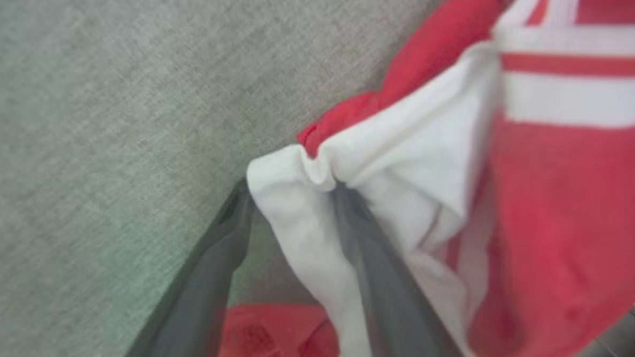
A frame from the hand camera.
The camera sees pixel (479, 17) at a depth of 8.3 cm.
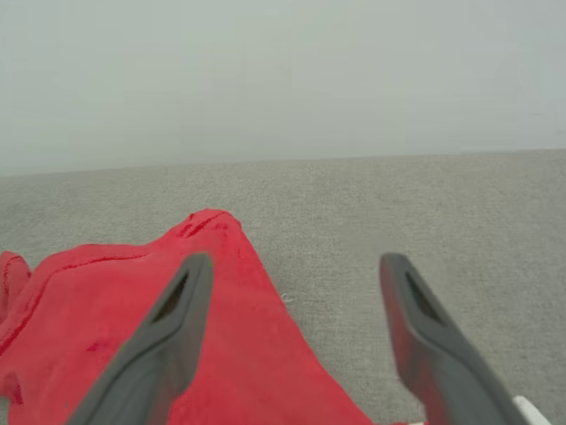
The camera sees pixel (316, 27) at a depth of 54.0 cm.
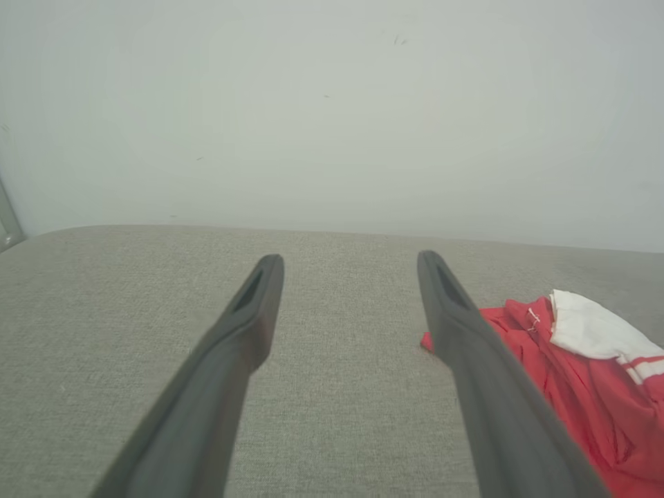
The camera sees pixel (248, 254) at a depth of 40.5 cm.
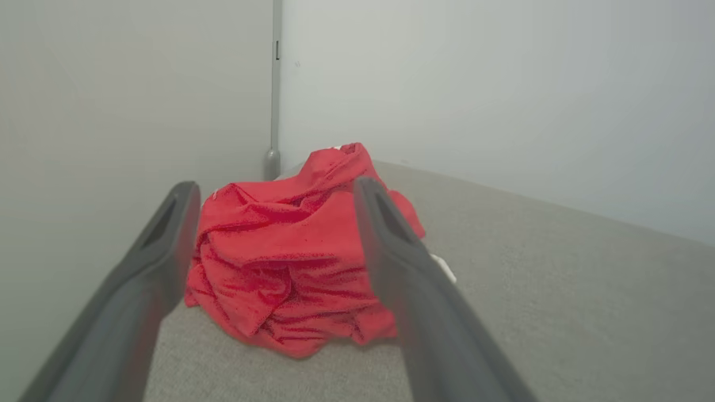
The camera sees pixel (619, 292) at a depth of 36.7 cm.
